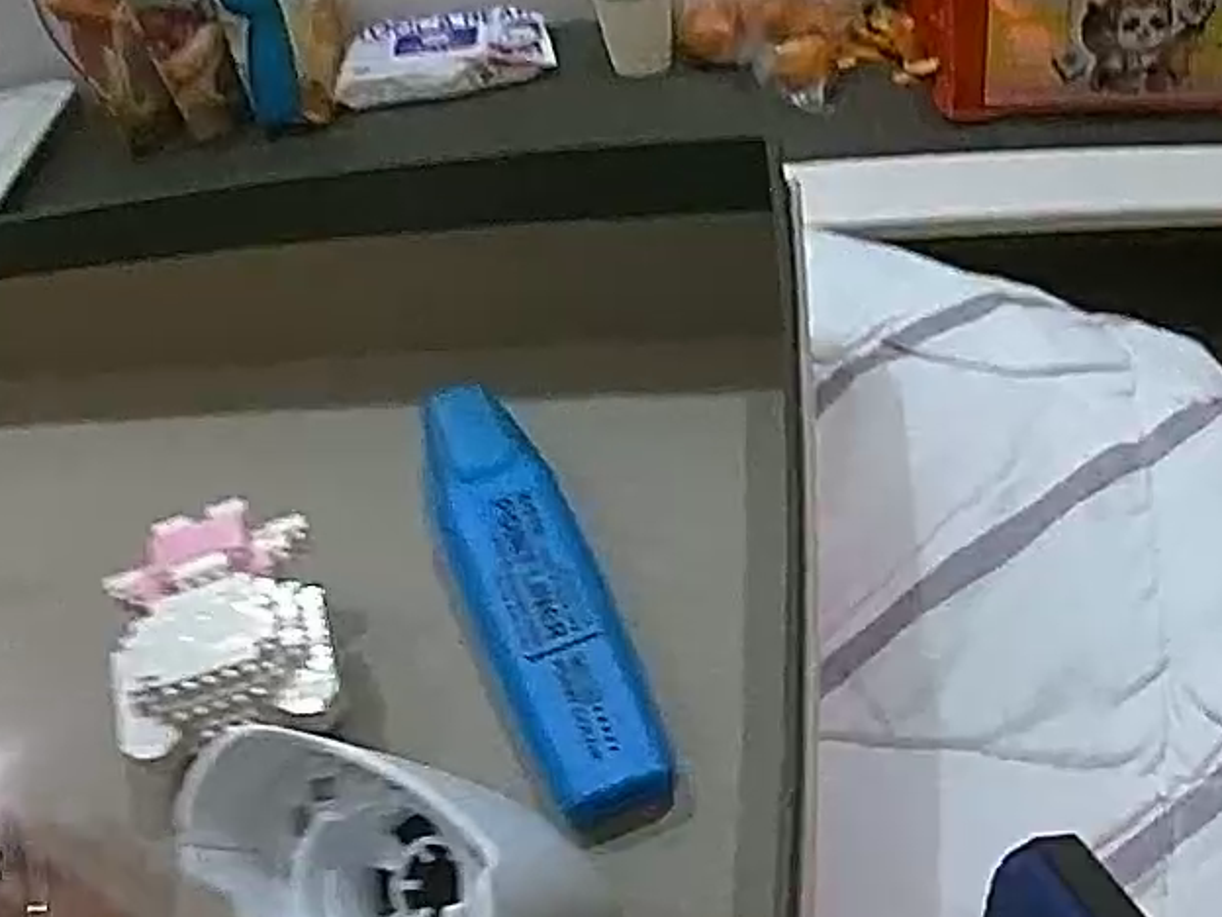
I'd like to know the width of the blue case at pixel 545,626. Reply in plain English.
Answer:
Close to 2.7 cm.
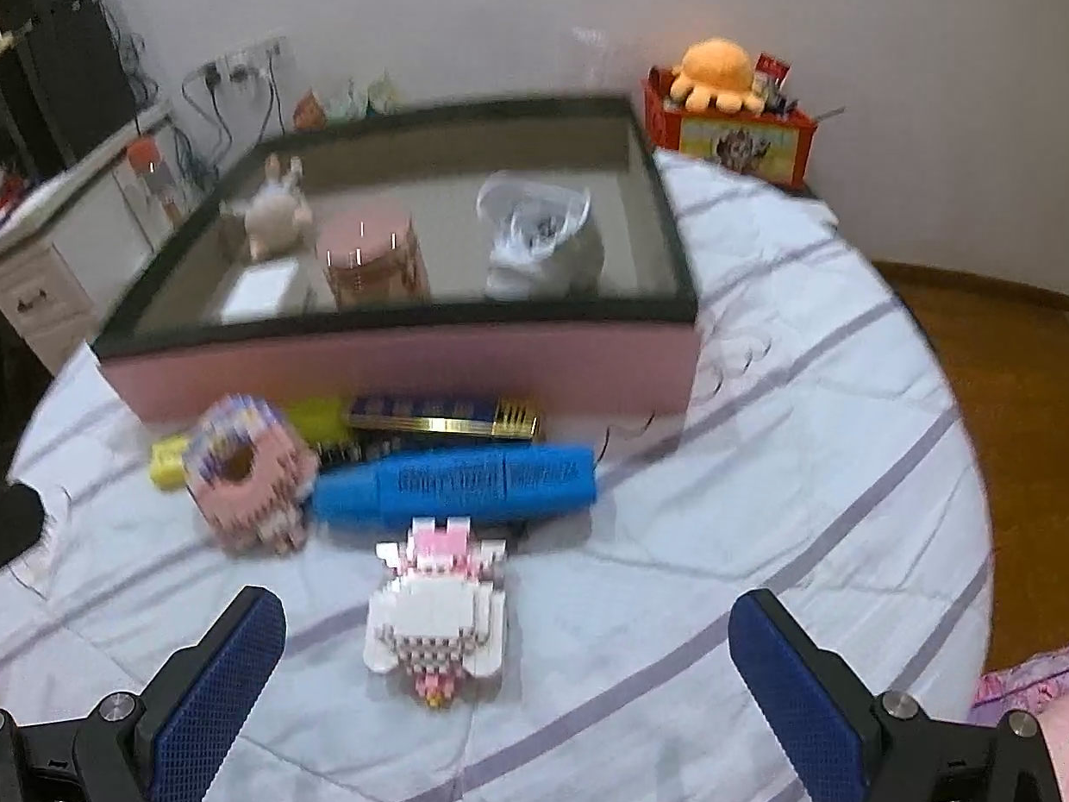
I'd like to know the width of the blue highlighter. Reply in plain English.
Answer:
Close to 2.3 cm.
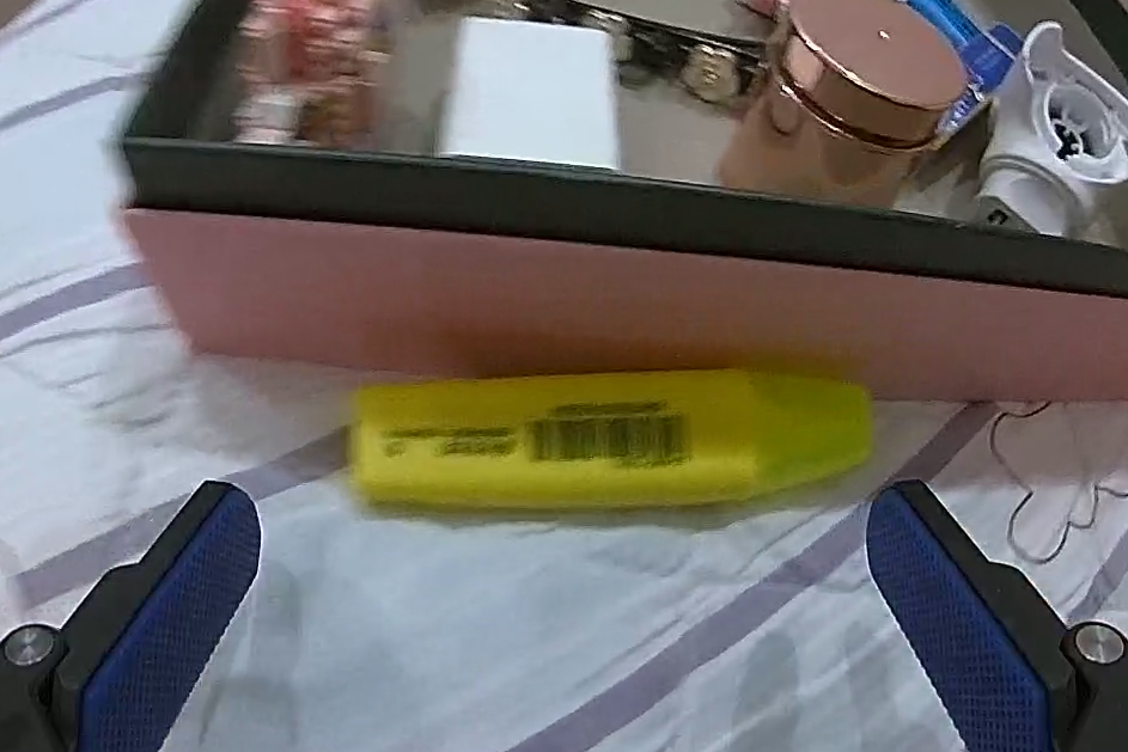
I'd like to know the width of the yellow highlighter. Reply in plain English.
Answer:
Close to 2.5 cm.
